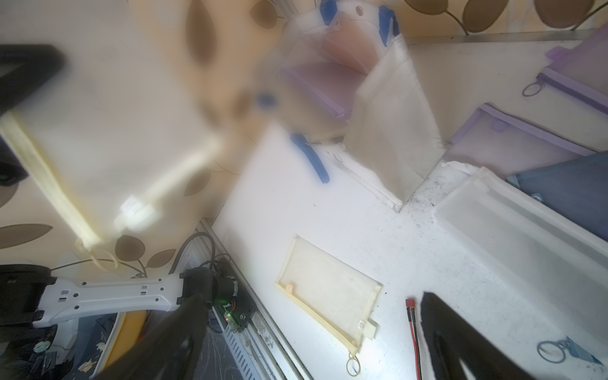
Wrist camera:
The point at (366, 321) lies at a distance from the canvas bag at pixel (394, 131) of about 30.9 centimeters.
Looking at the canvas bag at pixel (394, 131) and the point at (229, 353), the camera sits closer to the canvas bag at pixel (394, 131).
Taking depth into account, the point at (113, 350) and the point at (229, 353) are 45.5 centimeters apart.
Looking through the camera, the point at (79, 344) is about 73.1 centimeters away.
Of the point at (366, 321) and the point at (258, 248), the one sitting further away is the point at (258, 248).
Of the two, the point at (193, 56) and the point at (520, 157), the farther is the point at (193, 56).
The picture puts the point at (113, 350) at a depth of 67.5 centimeters.
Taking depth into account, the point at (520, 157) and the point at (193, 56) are 79.9 centimeters apart.
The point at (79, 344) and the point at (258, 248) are 74.6 centimeters apart.
